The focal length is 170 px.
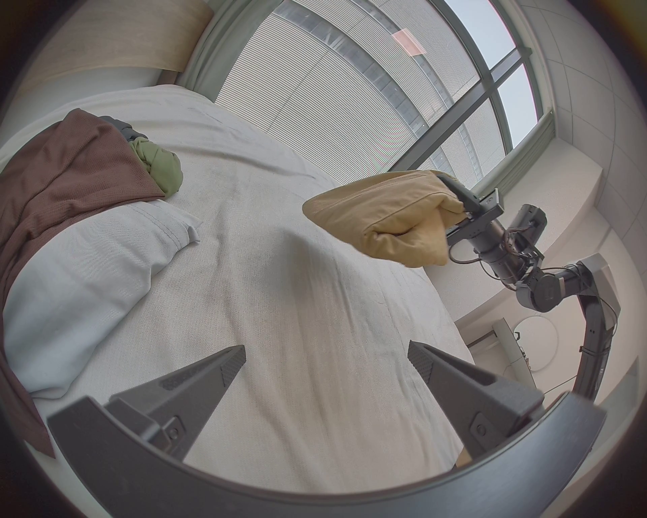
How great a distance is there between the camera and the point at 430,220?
6.72 inches

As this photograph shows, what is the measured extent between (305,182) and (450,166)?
1.455 metres

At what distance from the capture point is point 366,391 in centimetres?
22.4

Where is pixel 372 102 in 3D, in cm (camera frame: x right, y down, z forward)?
(32.5, -103.9, 88.8)

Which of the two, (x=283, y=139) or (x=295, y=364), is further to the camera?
(x=283, y=139)

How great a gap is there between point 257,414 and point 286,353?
77mm

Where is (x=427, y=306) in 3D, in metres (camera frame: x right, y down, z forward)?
(0.436, 0.194, 0.657)

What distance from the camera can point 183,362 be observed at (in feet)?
0.385

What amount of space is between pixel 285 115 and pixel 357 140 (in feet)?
1.687

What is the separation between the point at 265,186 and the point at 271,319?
33.2 cm

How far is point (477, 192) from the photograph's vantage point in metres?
1.308

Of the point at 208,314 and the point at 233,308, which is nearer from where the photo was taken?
the point at 208,314

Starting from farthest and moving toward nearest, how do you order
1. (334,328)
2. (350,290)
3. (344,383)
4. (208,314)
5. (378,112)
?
1. (378,112)
2. (350,290)
3. (334,328)
4. (344,383)
5. (208,314)

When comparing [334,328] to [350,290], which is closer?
[334,328]

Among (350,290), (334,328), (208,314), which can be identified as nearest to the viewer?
(208,314)

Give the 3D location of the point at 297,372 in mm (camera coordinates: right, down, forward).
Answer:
(-31, 133, 185)

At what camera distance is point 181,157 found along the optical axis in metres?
0.263

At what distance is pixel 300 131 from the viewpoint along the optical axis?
3.145ft

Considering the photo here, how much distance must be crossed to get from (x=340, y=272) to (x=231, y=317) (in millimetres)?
253

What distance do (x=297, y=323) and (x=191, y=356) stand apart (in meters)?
0.138

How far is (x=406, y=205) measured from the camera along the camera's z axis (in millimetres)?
164

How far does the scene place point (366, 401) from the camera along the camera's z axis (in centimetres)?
21.1

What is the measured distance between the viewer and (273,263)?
27.3 centimetres
